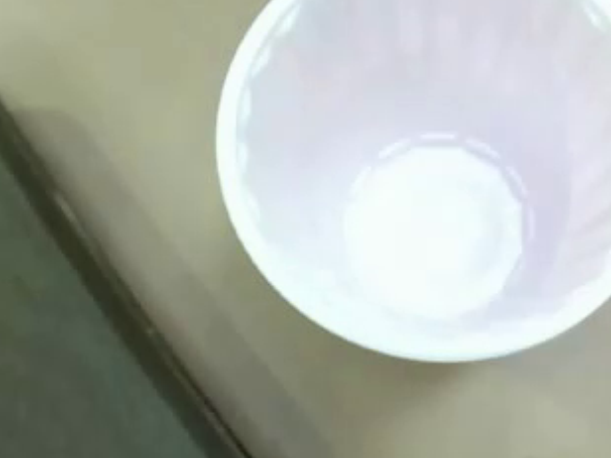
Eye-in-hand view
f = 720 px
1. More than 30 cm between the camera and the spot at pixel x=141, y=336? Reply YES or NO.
NO.
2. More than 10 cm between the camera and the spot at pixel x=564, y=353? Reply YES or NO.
YES.
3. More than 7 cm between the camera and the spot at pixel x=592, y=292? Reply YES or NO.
YES.
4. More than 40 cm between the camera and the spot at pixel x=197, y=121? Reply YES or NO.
NO.
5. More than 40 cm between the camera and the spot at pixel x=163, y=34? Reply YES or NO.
NO.
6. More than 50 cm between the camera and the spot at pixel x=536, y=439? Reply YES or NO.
NO.
